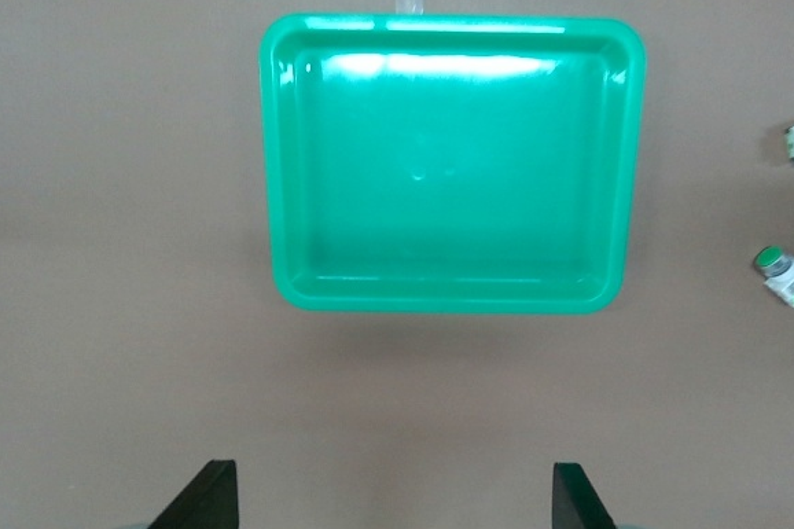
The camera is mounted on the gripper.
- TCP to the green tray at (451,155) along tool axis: 35.2 cm
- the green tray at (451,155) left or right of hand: Right
